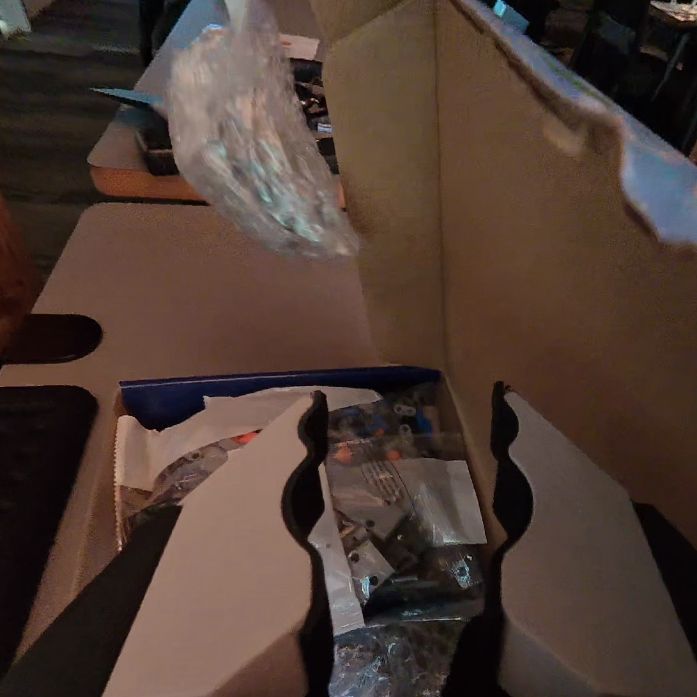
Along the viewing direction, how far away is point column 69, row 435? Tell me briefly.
Its depth is about 37.9 cm.
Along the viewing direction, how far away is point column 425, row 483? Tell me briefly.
Its depth is about 30.6 cm.
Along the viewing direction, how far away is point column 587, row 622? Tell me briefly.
Its depth is about 6.2 cm.
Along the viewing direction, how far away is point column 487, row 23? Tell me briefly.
Its depth is about 17.1 cm.
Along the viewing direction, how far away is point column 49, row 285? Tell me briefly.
Its depth is about 53.7 cm.
